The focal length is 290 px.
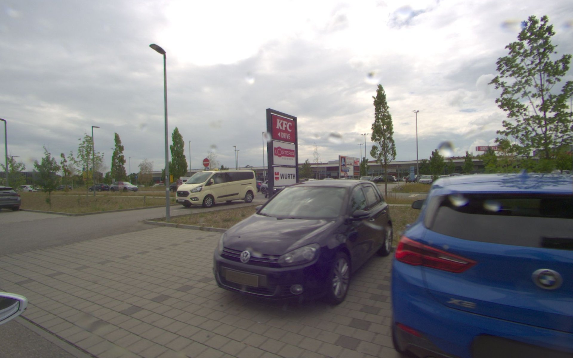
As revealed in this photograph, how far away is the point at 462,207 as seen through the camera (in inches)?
76.7

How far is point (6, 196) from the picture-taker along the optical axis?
16.6 m

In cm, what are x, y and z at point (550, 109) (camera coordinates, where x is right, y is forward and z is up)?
(699, 776, 192)

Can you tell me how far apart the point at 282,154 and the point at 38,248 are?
952 cm

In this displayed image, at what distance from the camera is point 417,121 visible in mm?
42342

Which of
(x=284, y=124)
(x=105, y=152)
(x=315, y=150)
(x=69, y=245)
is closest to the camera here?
(x=69, y=245)

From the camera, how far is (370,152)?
61.1ft

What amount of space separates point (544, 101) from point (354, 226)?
7.82 meters

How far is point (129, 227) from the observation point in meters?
9.55

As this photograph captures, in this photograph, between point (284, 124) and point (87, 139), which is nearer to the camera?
point (284, 124)

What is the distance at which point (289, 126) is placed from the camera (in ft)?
47.8

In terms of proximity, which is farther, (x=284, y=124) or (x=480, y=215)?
(x=284, y=124)

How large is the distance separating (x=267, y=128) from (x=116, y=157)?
29.8 m

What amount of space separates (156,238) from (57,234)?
3203 mm

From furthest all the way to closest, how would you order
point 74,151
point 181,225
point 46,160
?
point 46,160, point 74,151, point 181,225

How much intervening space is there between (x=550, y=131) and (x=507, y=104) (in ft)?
4.03

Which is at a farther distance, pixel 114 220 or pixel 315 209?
pixel 114 220

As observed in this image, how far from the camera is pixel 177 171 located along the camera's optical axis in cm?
2970

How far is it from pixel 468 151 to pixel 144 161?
221ft

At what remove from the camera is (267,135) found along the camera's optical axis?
43.4 feet

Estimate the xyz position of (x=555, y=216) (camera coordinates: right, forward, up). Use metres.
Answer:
(1.58, 1.72, -0.18)

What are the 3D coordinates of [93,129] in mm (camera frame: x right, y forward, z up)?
(-20371, 30926, 5531)

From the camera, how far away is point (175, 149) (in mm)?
29862
